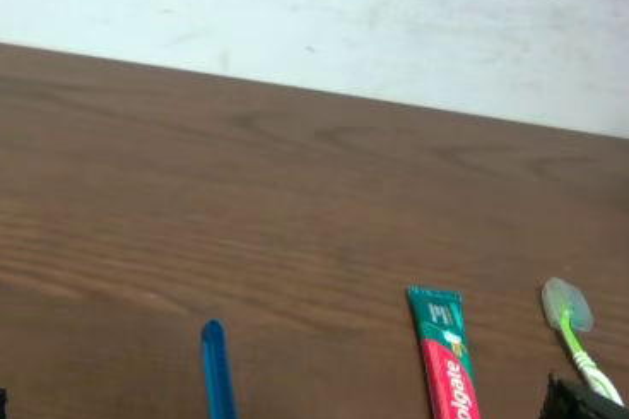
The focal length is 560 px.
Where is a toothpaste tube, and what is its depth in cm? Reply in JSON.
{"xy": [436, 303], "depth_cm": 34.0}
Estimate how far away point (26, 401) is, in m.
0.26
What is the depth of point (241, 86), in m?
0.58
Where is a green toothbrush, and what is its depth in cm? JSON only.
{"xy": [570, 315], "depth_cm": 34.7}
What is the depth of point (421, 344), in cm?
31.6
